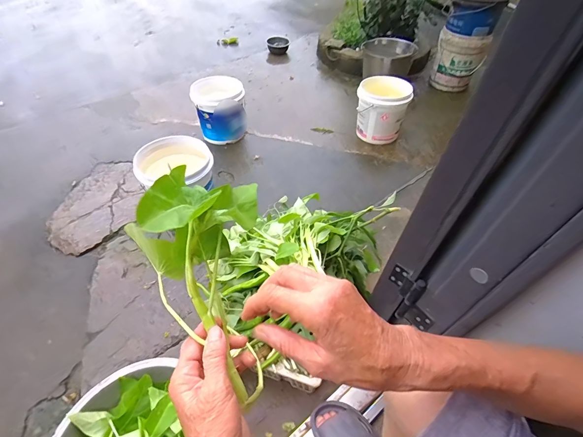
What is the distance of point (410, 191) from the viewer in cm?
126.4

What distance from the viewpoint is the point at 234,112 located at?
1532 mm

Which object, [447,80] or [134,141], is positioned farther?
[447,80]

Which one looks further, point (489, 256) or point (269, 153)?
point (269, 153)

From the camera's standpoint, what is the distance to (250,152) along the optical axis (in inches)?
62.07

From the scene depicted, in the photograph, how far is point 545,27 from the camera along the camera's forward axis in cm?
28.7

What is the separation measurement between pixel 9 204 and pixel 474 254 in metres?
1.672

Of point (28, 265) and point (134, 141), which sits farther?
point (134, 141)

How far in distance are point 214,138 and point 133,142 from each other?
16.91 inches

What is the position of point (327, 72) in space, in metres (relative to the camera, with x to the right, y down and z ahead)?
(0.247, -1.015, 2.194)

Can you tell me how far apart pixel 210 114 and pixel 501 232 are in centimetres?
134.6

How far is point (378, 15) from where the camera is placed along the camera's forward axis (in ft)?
6.168

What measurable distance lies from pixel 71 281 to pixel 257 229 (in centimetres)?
71.0

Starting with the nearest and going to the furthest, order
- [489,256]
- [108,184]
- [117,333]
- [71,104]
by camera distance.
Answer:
1. [489,256]
2. [117,333]
3. [108,184]
4. [71,104]

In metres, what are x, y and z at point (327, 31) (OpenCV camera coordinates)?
(0.246, -1.268, 2.150)

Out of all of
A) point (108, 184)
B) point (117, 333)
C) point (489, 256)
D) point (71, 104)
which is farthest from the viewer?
point (71, 104)

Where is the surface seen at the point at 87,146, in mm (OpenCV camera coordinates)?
(-1043, -369, 1619)

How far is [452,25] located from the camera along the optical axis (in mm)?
1753

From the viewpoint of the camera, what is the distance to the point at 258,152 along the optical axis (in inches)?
62.05

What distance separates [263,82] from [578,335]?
2028mm

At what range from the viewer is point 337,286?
256 millimetres

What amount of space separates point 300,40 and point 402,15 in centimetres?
71.8

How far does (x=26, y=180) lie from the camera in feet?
4.618
